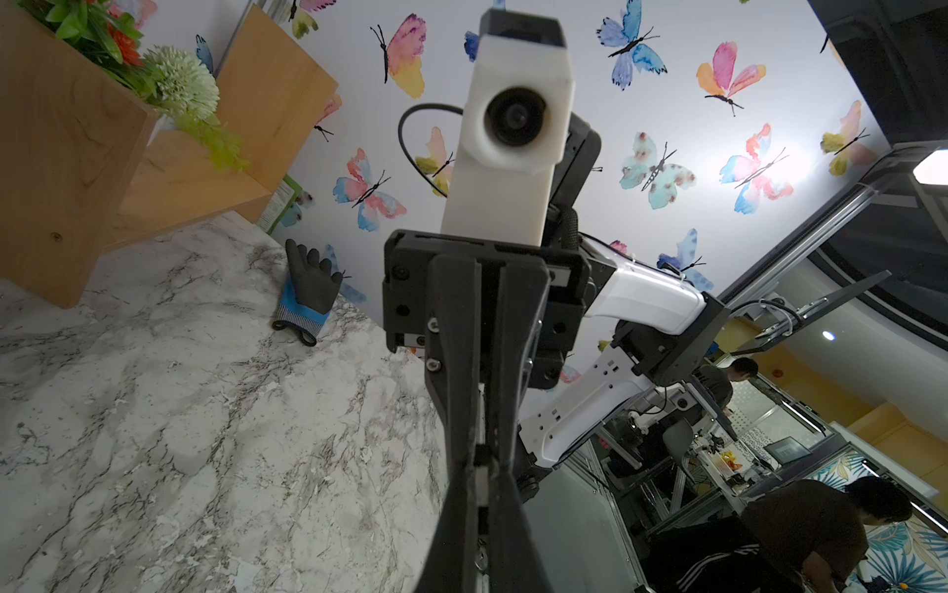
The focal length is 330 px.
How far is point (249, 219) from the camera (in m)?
0.657
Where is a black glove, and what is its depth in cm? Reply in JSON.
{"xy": [314, 278], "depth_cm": 61.1}
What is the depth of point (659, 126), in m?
0.659
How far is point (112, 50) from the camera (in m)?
0.269
